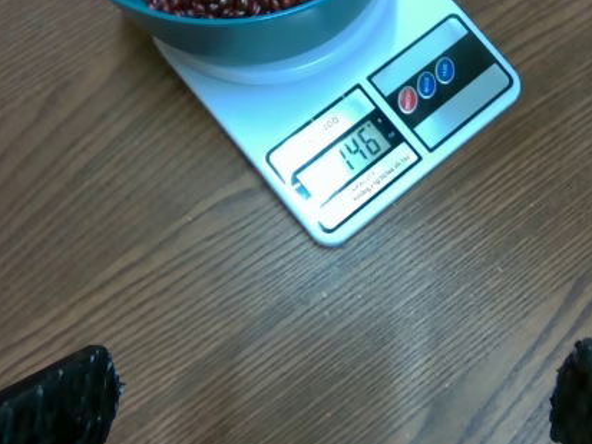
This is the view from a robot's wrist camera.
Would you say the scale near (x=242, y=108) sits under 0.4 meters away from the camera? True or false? true
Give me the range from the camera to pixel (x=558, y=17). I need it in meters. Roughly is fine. 0.28
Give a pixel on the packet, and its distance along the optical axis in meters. not found
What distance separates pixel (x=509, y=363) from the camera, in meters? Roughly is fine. 0.24
